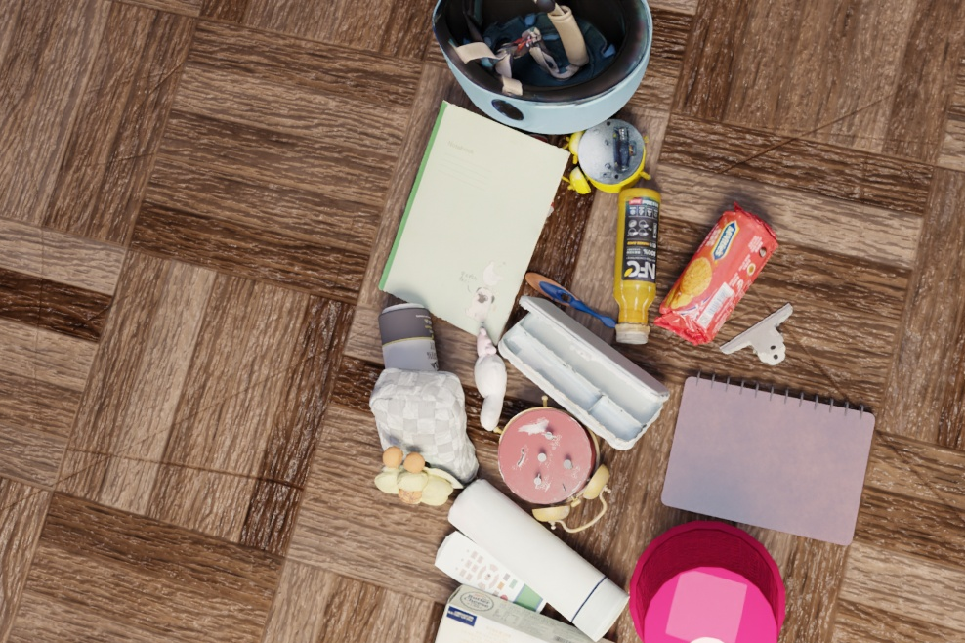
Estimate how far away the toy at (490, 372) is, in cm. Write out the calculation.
Edges: (486, 329), (486, 430)
Actual span: about 12.3 cm
Span in pixels = 430 - 329 = 101 px
Focal length: about 900 px
Distance from the camera = focal length * actual span / span in pixels = 900 * 12.3 / 101 = 109.6 cm
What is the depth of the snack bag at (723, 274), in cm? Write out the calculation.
Edges: (758, 217), (679, 336)
Actual span: about 17.2 cm
Span in pixels = sqrt((758 - 679)^2 + (336 - 217)^2) = 143 px
Distance from the camera = focal length * actual span / span in pixels = 900 * 17.2 / 143 = 108.3 cm
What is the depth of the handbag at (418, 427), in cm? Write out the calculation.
Edges: (454, 374), (454, 487)
Actual span: about 13.2 cm
Span in pixels = 487 - 374 = 113 px
Distance from the camera = focal length * actual span / span in pixels = 900 * 13.2 / 113 = 105.1 cm
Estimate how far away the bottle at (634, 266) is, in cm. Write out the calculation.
Edges: (640, 187), (632, 344)
Actual span: about 19.2 cm
Span in pixels = sqrt((640 - 632)^2 + (344 - 187)^2) = 157 px
Distance from the camera = focal length * actual span / span in pixels = 900 * 19.2 / 157 = 110.1 cm
